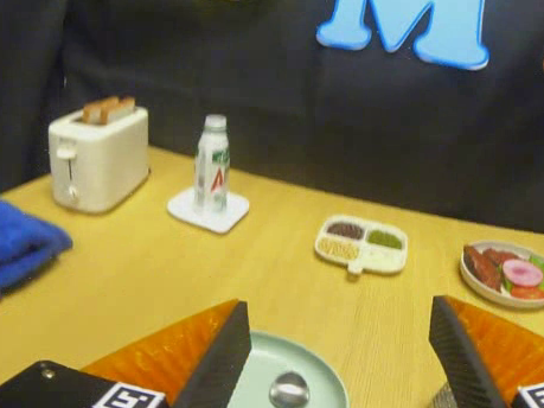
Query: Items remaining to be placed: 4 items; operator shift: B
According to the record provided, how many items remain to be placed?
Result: 4 items
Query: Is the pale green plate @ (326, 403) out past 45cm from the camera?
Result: nope
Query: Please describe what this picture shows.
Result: A gripper with orange-lined fingers is positioned above a light wooden table set with various kitchen items and food, against a dark backdrop.
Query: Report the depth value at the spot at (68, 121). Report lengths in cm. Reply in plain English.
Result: The depth of the spot at (68, 121) is 67.1cm.
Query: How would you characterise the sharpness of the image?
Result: Somewhat soft and blurry
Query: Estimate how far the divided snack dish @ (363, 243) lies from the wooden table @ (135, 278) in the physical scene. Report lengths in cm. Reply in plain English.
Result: The distance from the wooden table @ (135, 278) to the divided snack dish @ (363, 243) is 38.2cm.
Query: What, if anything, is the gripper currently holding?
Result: The gripper does not appear to be holding anything.
